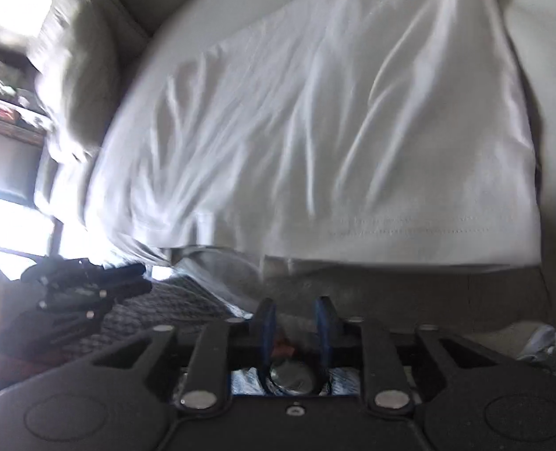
Query: depth from camera for point 174,145
A rough figure will do.
Result: approx. 366mm
Query: So how far away from us is point 101,38 in this picture? A rough figure will do.
Result: approx. 717mm
Query: Which lies at a shorter distance from the camera: point 452,50 or point 138,38?
Result: point 452,50
Query: How far is point 303,249 from where the picture was taken? A rough figure will do.
Result: approx. 191mm
